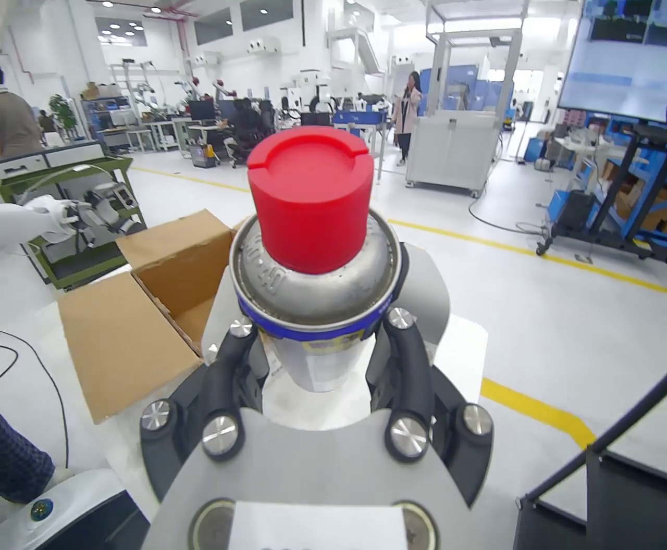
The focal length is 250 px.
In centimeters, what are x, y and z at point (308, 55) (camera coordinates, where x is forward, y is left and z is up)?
(540.6, 25.3, 474.3)

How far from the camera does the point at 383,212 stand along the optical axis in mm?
2740

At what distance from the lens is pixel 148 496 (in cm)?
32.8

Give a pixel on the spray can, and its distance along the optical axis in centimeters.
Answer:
(312, 291), 8.3 centimeters

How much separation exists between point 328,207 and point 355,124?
12.013 feet

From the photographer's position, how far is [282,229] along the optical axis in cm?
7.0

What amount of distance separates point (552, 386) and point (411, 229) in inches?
64.06

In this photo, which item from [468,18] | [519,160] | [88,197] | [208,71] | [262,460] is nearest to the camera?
[262,460]

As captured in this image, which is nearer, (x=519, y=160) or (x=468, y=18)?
(x=468, y=18)

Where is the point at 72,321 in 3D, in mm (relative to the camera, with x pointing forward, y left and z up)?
(370, 381, -85)

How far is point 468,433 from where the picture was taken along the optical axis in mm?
64

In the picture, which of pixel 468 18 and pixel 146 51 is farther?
pixel 146 51

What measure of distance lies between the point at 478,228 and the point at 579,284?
948 mm

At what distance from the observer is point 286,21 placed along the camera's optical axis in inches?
205.67

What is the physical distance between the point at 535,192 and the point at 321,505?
14.766ft

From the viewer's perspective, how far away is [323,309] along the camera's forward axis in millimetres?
83

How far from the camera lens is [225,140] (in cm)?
433.6

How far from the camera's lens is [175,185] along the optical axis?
3629 mm
